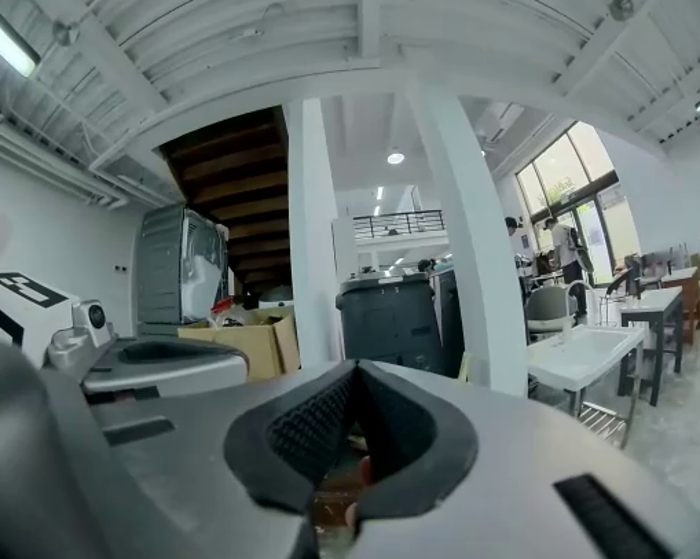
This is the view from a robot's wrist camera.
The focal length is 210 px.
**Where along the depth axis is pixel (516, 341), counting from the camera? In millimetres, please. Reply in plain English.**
From the viewpoint of this photo, pixel (516, 341) is 758mm away.

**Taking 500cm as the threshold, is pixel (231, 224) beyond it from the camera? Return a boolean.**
False

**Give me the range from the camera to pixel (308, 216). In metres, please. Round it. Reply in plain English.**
Along the camera's viewing axis, pixel (308, 216) is 1.13m out.

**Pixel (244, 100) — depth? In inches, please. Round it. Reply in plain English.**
Pixel (244, 100) is at a depth of 41in.

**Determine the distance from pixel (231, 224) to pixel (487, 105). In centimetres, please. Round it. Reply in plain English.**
A string stretched from pixel (231, 224) to pixel (487, 105) would measure 572cm.

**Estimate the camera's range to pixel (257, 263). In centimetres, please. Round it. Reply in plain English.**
Pixel (257, 263) appears at a camera distance of 263cm.

